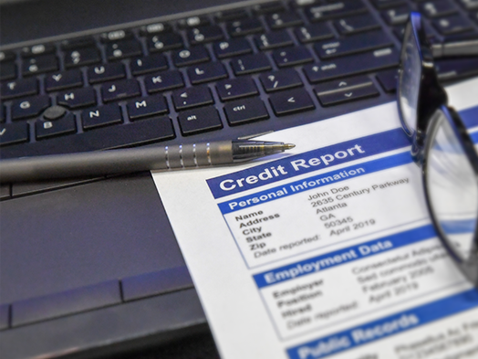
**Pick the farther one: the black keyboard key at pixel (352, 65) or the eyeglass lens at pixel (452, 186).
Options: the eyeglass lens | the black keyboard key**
the black keyboard key

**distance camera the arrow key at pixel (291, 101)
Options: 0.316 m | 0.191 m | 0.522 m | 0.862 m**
0.316 m

